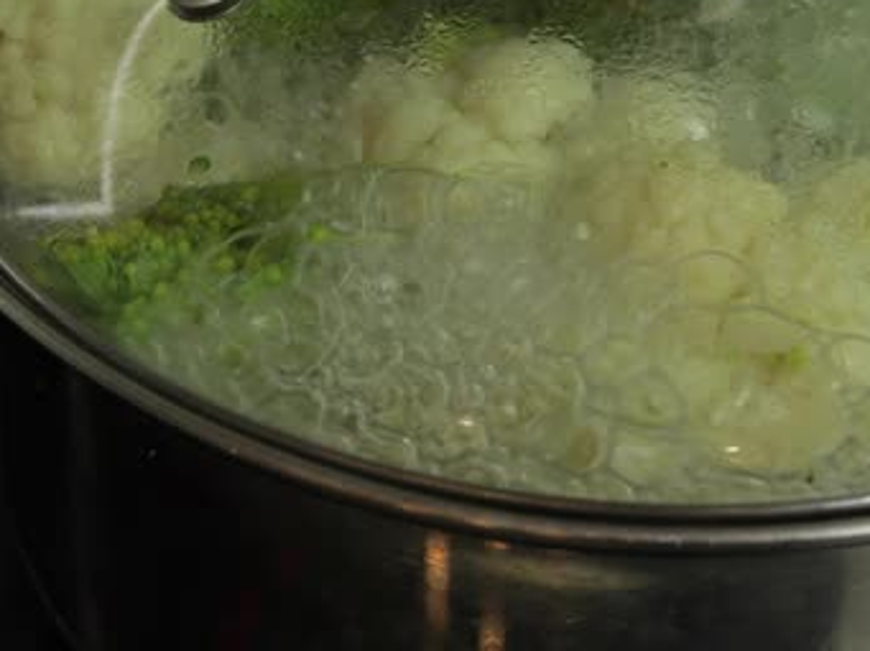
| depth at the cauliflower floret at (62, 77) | 42 cm |
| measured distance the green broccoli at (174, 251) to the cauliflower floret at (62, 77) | 4 cm |
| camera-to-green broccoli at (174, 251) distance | 40 cm |
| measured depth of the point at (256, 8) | 42 cm |
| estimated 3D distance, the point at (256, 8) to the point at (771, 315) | 10 cm |
